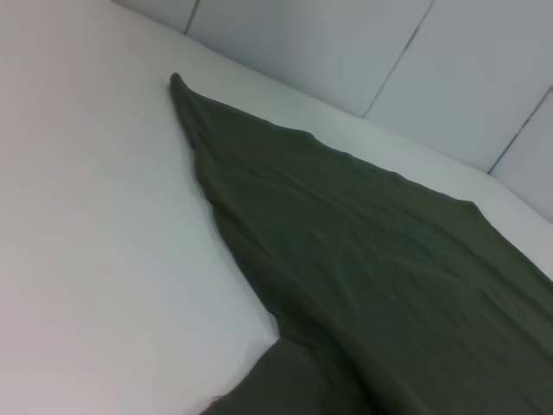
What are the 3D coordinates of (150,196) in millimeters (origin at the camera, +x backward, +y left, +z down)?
(-375, 85, -10)

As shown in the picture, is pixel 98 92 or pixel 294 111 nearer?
pixel 98 92

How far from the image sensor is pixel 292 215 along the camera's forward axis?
0.463 meters

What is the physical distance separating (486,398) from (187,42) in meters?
0.712

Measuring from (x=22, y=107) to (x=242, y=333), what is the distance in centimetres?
24.8

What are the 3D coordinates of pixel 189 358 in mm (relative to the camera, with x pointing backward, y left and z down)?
(-255, 39, 71)

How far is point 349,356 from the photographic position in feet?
1.013

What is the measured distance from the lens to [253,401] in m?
0.248

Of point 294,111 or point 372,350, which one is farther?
point 294,111

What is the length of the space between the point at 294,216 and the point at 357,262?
0.068 metres

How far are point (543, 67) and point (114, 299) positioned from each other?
1.147m

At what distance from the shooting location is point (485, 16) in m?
1.029

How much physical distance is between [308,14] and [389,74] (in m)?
0.210

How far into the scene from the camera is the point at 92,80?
517mm

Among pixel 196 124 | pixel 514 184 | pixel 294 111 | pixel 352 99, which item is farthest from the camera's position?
pixel 514 184

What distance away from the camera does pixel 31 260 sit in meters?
0.261

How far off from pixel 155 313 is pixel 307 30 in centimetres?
78.6

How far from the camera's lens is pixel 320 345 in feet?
0.993

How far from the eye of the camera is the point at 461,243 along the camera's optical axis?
63.6cm

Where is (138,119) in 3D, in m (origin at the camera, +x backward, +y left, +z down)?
(-0.487, 0.122, -0.085)

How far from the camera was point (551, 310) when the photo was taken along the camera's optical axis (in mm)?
578

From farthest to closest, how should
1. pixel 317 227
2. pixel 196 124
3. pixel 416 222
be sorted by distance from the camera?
pixel 416 222 > pixel 196 124 > pixel 317 227

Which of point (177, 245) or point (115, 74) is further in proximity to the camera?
point (115, 74)
